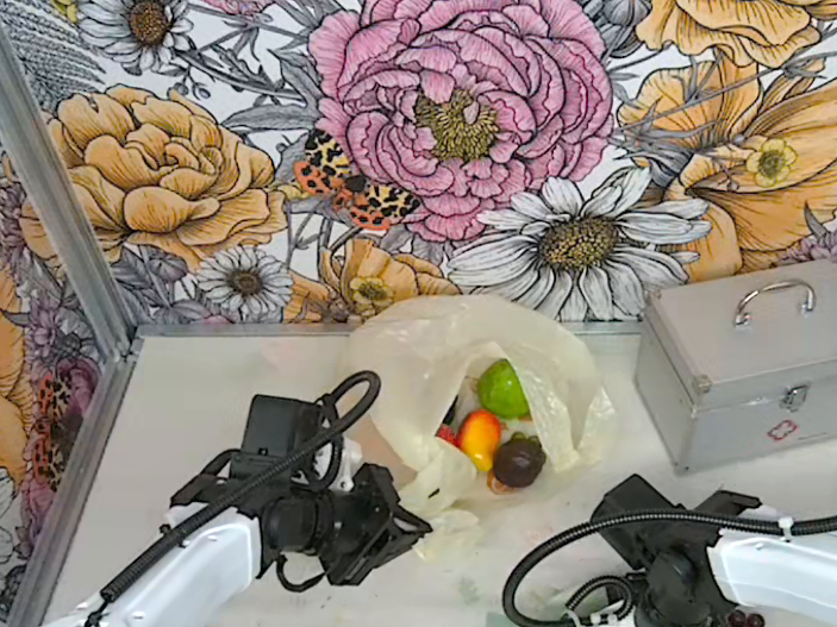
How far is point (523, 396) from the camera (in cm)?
100.3
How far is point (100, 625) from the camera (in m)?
0.499
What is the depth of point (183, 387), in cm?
118.7
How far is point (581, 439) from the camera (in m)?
1.028
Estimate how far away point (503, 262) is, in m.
1.209
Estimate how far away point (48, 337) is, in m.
1.113
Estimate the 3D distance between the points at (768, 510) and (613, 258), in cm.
60.7
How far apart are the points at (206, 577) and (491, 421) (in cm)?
55.2
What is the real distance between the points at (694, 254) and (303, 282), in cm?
53.0
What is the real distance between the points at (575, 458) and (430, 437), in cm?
17.2
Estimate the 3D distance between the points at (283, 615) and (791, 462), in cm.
62.4
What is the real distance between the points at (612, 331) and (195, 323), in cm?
59.6
